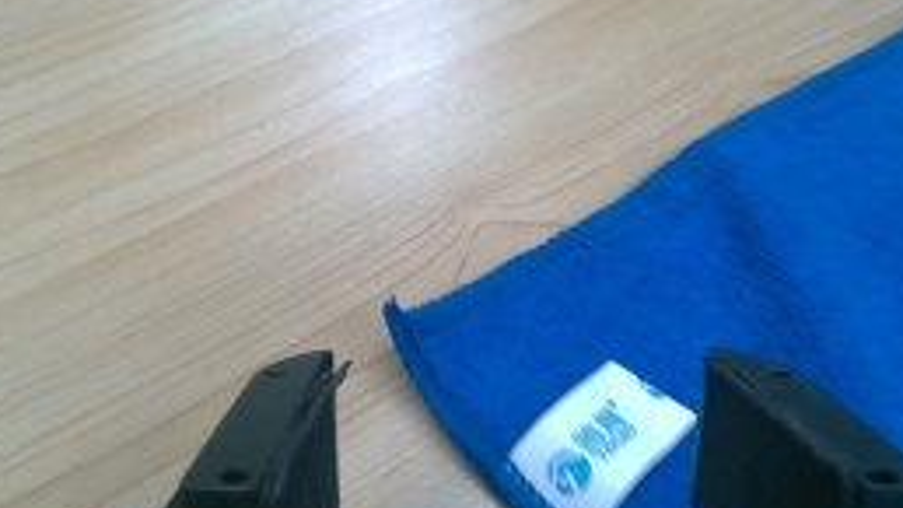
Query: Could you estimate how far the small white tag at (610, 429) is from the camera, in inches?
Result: Around 5.8 in.
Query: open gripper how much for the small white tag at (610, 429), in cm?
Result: 2.2 cm wide.
